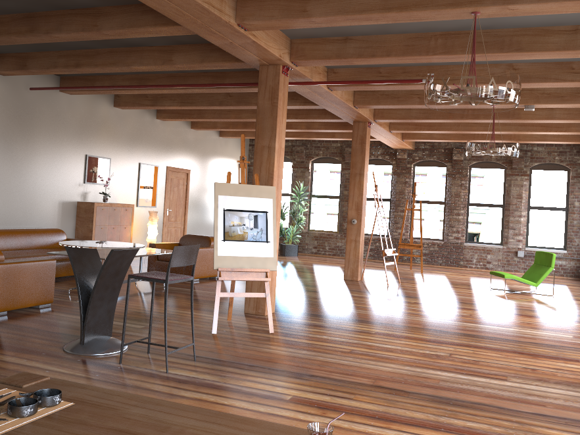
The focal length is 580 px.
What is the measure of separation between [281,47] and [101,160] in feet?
19.2

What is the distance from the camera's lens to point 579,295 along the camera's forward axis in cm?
1103

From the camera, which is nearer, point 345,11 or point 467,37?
point 345,11

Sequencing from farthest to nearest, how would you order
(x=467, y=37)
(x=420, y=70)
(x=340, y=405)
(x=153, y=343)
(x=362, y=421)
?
(x=420, y=70)
(x=467, y=37)
(x=153, y=343)
(x=340, y=405)
(x=362, y=421)

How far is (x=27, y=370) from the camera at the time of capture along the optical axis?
4449 millimetres

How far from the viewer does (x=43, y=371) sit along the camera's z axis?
4.44 metres

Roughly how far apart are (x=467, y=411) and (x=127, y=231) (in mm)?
8863

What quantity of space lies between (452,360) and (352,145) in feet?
21.1

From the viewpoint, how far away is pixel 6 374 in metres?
4.33

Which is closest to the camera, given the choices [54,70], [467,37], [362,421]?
[362,421]

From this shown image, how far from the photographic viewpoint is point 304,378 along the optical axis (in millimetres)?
4637

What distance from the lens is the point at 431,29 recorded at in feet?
20.8

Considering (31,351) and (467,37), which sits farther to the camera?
(467,37)

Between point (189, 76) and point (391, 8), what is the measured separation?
191 inches

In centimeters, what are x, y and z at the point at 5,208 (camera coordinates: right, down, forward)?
(-454, -14, 936)

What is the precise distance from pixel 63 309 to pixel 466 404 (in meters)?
4.69

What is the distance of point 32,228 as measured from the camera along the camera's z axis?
9.63m

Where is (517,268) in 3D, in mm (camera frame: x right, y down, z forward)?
(5761, 1294, 14703)

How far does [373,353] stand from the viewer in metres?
5.58

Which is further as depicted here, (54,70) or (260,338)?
(54,70)

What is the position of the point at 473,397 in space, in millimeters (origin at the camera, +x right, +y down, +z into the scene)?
(1377, 1348, 4409)

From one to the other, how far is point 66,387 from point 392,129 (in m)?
10.9

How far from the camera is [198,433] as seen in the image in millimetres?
2022
